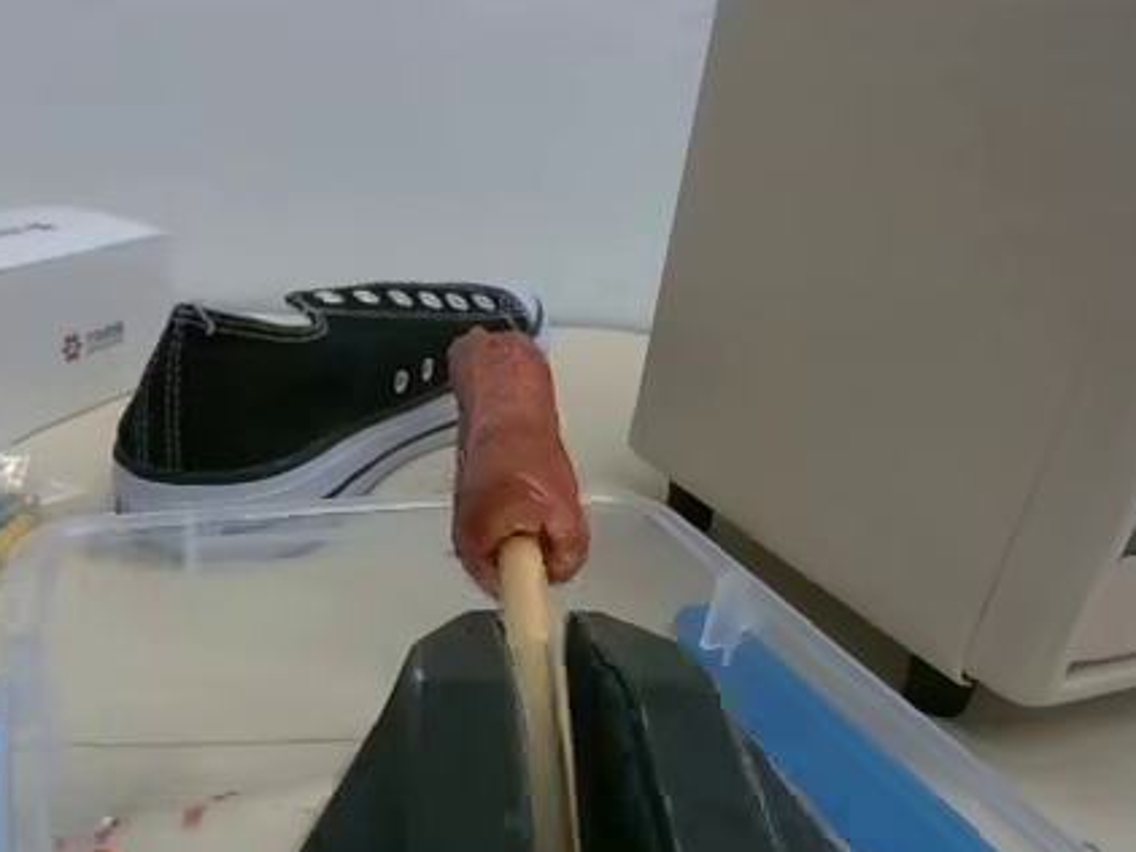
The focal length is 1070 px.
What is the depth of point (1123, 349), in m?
0.227
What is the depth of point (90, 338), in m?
0.447
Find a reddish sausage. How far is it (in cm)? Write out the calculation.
Location: (519, 486)
Endpoints: (460, 460), (568, 457)
Apparent span = sqrt((568 - 460)^2 + (460 - 457)^2) = 108 px
Real span: about 1.3 cm
Depth = focal length * real span / apparent span = 1070 * 1.3 / 108 = 12.9 cm
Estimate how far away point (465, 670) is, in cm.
7.9
